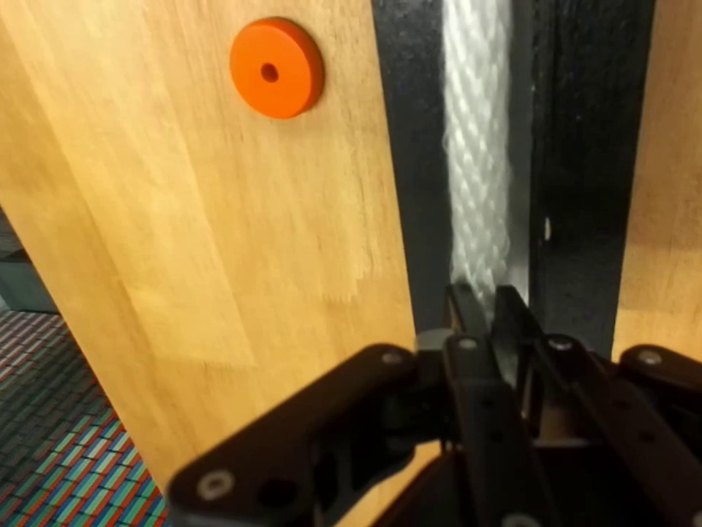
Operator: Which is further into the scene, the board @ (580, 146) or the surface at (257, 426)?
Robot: The board @ (580, 146), I'd say.
